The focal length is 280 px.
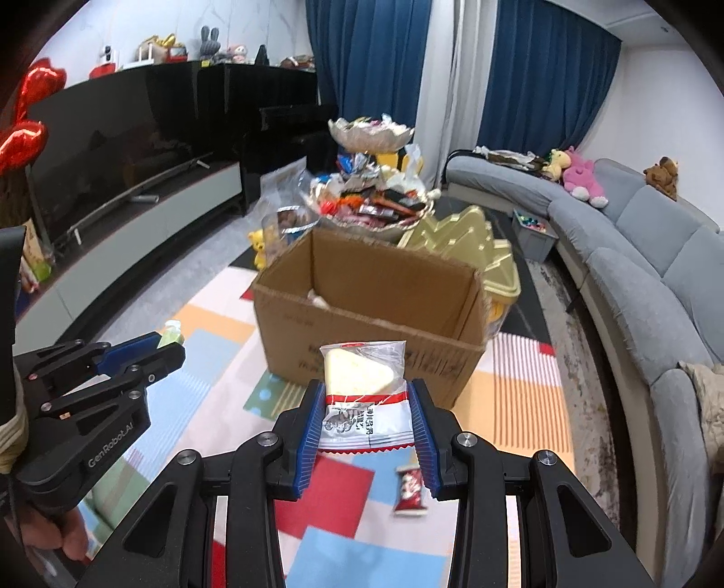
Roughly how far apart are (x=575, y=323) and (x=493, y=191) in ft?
3.296

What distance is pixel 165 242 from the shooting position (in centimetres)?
111.4

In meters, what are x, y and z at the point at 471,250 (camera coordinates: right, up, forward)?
(0.154, 0.089, 0.380)

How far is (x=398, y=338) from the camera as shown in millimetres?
237

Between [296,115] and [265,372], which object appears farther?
[296,115]

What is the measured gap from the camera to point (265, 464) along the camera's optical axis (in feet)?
0.209

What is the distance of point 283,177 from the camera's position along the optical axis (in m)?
0.569

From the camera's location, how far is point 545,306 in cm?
118.1

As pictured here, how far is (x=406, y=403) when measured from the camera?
0.374ft

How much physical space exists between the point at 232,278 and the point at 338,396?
0.492 meters

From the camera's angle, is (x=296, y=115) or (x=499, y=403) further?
(x=296, y=115)

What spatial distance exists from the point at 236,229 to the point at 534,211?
6.405 ft

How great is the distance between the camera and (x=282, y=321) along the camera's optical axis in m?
0.274

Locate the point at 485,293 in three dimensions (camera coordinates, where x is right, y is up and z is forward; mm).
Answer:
(130, 20, 286)

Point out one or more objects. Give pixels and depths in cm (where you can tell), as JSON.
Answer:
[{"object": "cardboard box", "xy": [371, 316]}, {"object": "red packet", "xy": [410, 490], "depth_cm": 24.6}]

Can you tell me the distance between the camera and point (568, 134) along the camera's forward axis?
165.6 cm

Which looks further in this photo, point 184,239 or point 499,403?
point 184,239

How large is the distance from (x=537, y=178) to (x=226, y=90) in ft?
7.325
